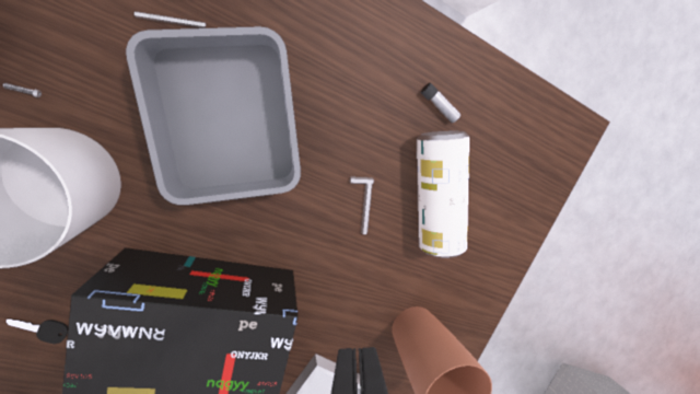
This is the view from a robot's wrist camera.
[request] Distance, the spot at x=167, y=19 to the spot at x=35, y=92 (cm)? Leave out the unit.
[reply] 12.8
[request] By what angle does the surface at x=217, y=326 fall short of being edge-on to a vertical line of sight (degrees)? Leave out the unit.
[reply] 90
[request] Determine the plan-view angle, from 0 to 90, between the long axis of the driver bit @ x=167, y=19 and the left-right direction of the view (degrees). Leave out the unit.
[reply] 6
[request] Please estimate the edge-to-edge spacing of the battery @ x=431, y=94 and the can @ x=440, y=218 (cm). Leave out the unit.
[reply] 0.9
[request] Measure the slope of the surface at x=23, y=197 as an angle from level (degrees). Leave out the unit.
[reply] 0
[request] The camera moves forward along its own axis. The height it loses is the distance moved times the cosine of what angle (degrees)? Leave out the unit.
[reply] 19
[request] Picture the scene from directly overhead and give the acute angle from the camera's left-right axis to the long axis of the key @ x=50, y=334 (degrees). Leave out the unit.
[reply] 29
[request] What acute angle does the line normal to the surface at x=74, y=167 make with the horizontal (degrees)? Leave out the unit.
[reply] 1
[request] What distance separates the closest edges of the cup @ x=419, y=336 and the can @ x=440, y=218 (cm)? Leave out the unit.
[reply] 8.4
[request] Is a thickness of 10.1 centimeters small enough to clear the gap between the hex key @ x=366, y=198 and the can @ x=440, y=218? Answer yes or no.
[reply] No.
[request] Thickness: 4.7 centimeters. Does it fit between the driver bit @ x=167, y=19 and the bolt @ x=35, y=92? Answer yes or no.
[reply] Yes.
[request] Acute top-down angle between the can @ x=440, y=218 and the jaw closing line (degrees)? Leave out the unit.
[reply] 88
